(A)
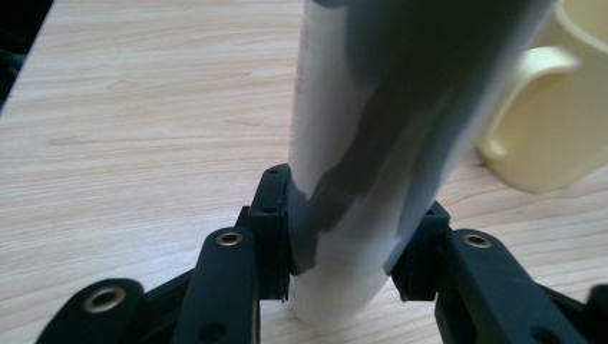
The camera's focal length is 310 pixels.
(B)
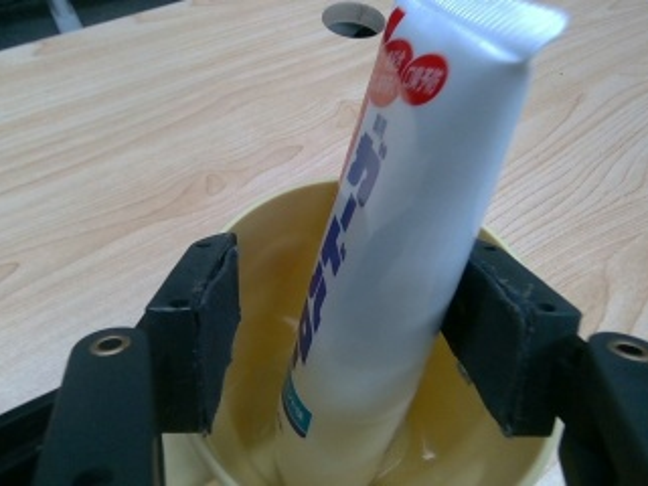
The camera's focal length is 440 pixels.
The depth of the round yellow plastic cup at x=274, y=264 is 12.8 cm.
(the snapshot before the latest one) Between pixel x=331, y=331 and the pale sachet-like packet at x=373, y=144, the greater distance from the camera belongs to pixel x=331, y=331.
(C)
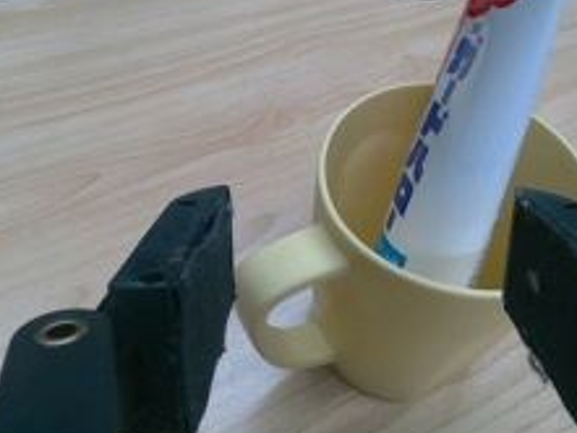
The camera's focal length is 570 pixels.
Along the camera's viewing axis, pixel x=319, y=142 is 31.5 cm out.
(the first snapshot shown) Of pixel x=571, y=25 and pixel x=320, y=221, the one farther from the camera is pixel x=571, y=25.
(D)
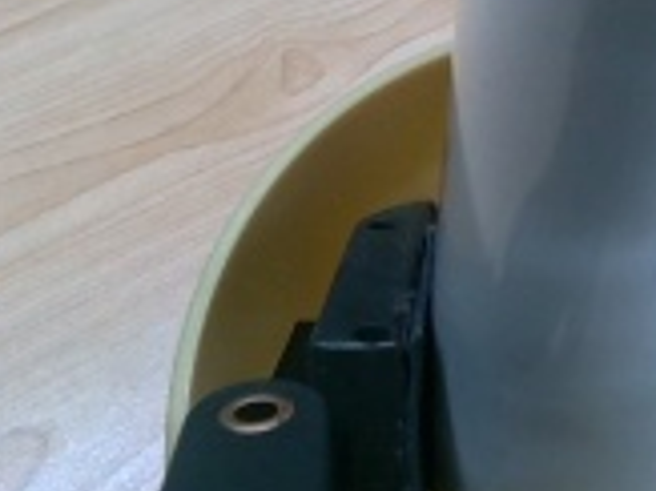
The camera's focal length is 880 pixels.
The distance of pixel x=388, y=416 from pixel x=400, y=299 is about 1.2 cm.
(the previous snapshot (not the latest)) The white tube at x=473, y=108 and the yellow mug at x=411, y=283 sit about 5.4 cm from each other.
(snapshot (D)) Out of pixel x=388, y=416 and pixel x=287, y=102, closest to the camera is pixel x=388, y=416.
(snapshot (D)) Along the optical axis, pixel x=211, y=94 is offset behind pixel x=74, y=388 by 3.5 cm.
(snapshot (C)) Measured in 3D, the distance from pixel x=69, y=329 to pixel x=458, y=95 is 13.0 cm.
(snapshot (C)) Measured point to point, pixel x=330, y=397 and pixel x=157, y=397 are 16.4 cm apart.
